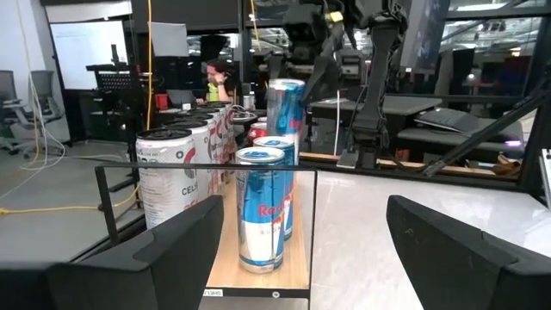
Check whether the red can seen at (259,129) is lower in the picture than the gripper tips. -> no
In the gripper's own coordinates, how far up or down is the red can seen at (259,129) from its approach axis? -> down 71 mm
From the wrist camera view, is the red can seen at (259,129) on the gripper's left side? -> yes
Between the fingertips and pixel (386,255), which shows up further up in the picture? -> the fingertips
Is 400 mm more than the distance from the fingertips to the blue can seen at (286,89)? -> yes
